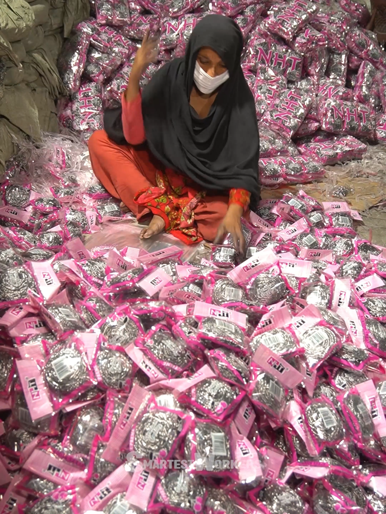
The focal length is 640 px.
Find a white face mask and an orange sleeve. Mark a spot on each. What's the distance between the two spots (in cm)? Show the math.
White face mask: pixel (208, 80), depth: about 268.3 cm
Orange sleeve: pixel (132, 120), depth: about 284.8 cm
Gap across the image: about 35.7 cm
Depth gap = 284.8 - 268.3 = 16.5 cm
Distance = sqrt(gap across the image^2 + depth gap^2) = sqrt(35.7^2 + 16.5^2) = 39.3 cm
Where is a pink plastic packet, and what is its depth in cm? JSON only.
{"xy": [73, 60], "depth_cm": 361.1}
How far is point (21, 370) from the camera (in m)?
2.041
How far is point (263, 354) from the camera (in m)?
2.093
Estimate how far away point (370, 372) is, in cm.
225.3
